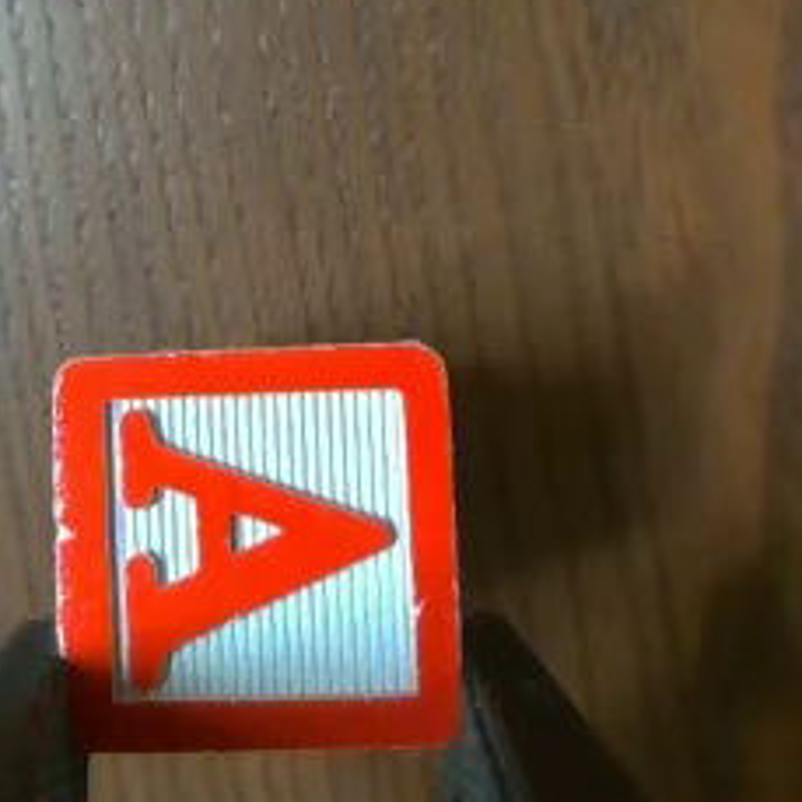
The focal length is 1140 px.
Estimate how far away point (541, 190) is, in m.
0.130
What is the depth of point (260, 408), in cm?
8.6
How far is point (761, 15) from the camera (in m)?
0.126
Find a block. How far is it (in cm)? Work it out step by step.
Location: (257, 460)
Edges: (247, 350), (263, 749)
Size in pixels = √((263 - 247)² + (749 - 350)²) = 399 px
True size ≈ 3.0 cm
Depth = focal length · true size / size in pixels = 1140 · 3.0 / 399 = 8.6 cm
